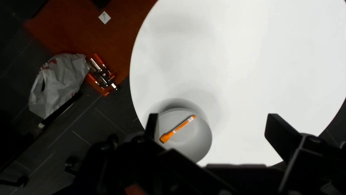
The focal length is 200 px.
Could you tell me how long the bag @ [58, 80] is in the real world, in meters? 0.399 meters
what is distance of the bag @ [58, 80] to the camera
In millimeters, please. 1004 millimeters
